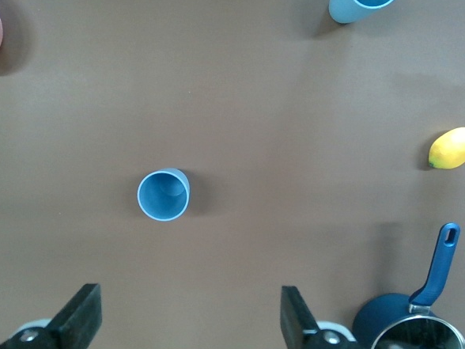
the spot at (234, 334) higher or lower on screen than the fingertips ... Lower.
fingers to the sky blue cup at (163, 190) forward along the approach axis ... 16 inches.
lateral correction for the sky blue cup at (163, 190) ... Left.
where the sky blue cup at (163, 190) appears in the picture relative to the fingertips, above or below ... Above.
